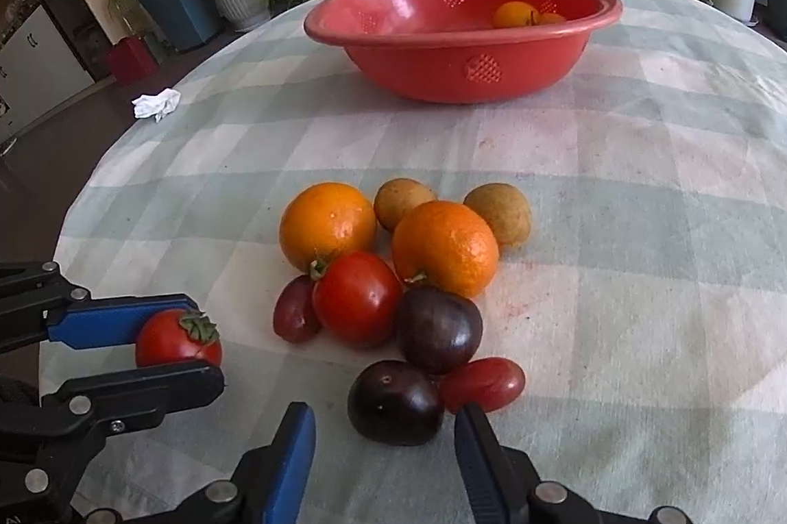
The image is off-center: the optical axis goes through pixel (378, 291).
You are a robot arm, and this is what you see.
how far is the dark plum from the camera along each axis (x forward, y left, z up)? give three numbers in m.
(0.118, -0.004, -0.028)
